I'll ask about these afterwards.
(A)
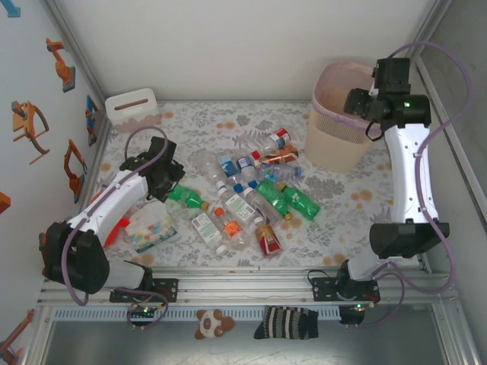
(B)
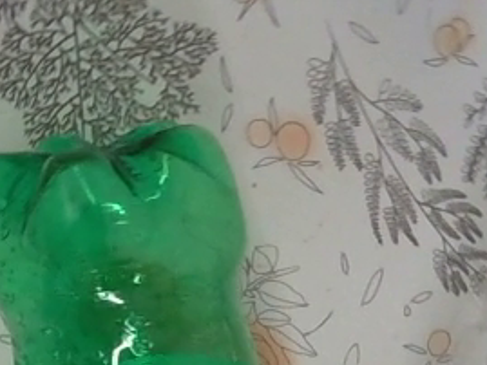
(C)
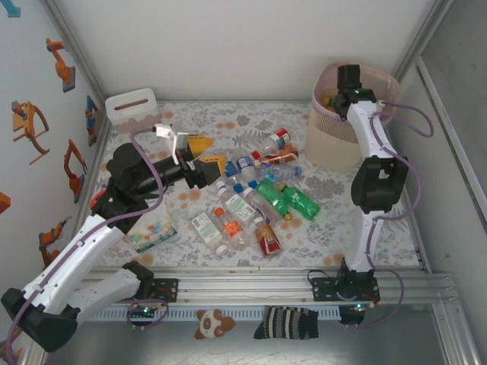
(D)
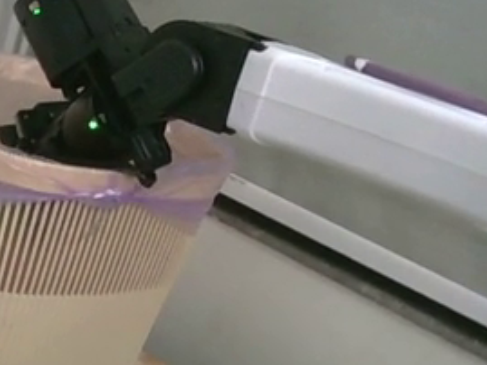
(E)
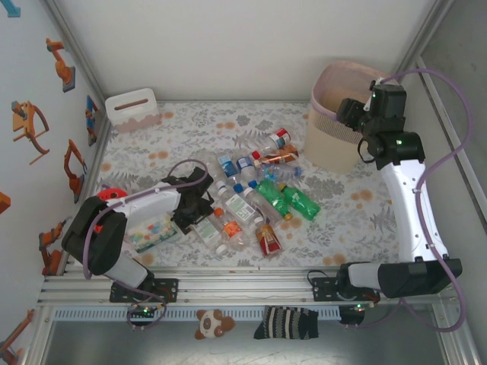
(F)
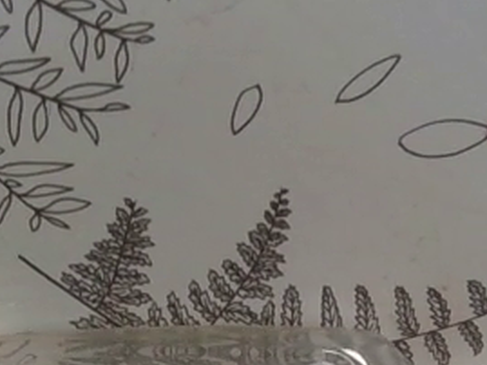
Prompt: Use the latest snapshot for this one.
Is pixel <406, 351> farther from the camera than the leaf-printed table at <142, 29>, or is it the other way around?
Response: Looks like pixel <406, 351>.

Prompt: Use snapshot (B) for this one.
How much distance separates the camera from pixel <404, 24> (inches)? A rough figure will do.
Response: Roughly 9 inches.

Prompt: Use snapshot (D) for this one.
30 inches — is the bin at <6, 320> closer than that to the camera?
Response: yep

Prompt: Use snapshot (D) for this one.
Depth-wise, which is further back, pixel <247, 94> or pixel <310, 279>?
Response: Pixel <310, 279>, I'd say.

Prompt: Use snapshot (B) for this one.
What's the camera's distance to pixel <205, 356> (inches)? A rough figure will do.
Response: Somewhere near 6 inches.

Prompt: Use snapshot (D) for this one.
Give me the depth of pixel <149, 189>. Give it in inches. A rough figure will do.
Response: Pixel <149, 189> sits about 19 inches away.

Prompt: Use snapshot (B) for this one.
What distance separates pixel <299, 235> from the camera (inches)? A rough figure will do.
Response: Estimated at 9 inches.

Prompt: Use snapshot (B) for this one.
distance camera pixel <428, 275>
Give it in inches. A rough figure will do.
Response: Roughly 10 inches from the viewpoint.

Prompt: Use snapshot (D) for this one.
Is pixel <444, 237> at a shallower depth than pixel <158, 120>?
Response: nope

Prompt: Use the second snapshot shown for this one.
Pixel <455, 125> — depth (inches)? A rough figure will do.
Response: That's 9 inches.

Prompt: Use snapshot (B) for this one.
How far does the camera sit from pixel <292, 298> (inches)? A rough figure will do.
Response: Roughly 9 inches.

